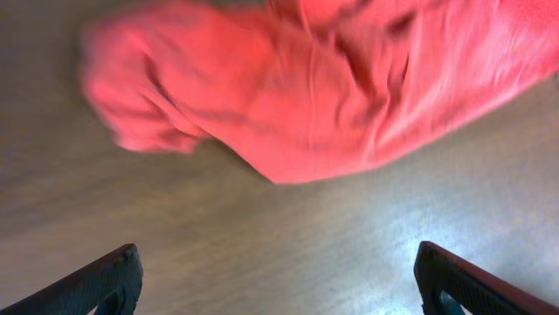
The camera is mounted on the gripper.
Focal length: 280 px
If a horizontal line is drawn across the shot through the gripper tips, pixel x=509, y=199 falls above it.
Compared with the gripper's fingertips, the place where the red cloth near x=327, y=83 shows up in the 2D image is higher.
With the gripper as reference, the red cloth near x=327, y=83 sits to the right.
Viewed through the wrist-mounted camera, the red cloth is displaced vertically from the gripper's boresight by 1.5 centimetres up.
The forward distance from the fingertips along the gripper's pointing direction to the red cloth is 21.5 centimetres.
